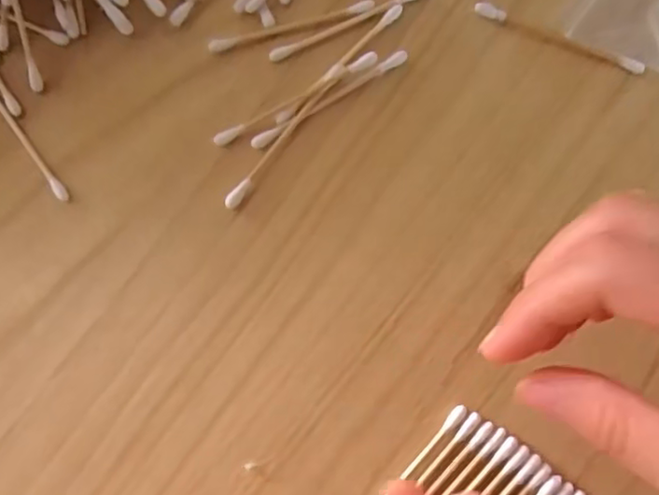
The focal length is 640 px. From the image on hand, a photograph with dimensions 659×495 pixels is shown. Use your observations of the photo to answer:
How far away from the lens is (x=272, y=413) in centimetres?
23.7

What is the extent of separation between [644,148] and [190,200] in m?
0.181

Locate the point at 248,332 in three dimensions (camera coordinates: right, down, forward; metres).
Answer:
(-0.031, 0.032, 0.244)

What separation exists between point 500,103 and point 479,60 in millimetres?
20

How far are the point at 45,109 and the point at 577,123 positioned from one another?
0.711 feet

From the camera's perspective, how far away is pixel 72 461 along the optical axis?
238 millimetres

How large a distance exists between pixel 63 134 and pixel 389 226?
13.8 cm

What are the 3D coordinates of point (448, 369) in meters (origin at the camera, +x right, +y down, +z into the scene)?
(0.045, 0.046, 0.239)

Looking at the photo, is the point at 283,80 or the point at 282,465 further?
the point at 283,80

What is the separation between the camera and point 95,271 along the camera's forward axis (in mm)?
250

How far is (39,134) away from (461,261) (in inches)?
6.98

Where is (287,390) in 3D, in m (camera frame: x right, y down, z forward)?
(-0.016, 0.054, 0.239)

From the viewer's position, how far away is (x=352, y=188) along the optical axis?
0.826 ft

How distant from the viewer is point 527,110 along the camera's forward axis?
10.06 inches

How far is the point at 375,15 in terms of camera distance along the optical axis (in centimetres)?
26.2

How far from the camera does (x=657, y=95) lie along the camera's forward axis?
254mm

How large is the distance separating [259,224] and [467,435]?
0.111 metres

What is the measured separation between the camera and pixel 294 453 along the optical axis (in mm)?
235

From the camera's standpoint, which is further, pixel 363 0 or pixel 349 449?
pixel 363 0

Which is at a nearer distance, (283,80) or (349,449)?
(349,449)

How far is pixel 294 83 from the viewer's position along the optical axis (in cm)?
25.9
